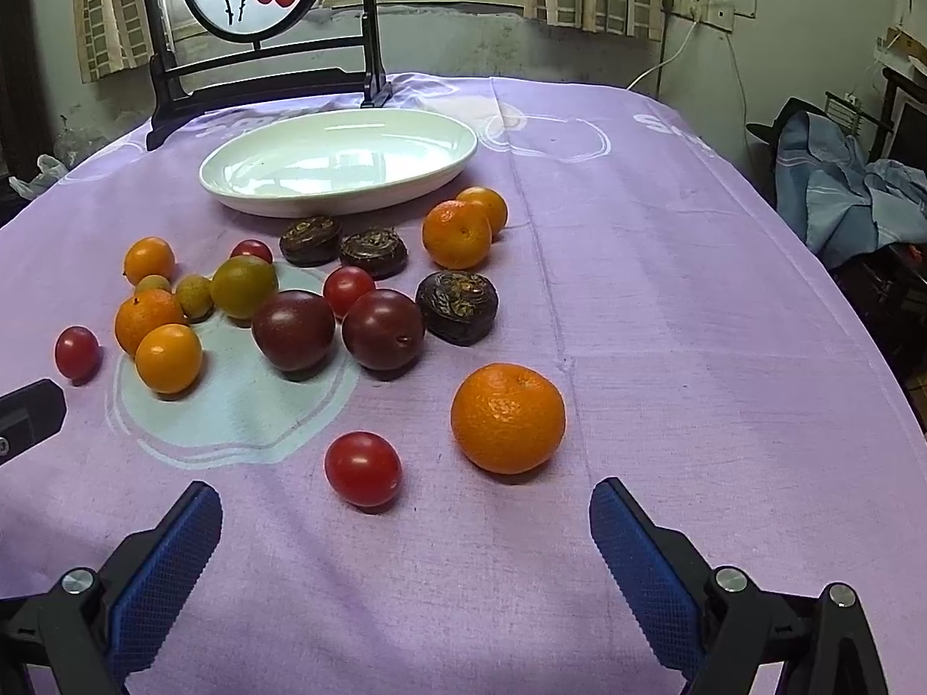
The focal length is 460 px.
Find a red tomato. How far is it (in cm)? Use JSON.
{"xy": [361, 464], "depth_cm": 16.5}
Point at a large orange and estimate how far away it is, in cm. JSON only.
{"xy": [507, 413], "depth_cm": 16.7}
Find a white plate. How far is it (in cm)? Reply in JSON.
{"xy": [345, 162], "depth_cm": 41.5}
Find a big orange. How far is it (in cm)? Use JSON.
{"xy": [150, 309], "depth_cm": 23.1}
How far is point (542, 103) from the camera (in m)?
0.53
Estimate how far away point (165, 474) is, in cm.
18.6
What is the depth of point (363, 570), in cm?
15.6
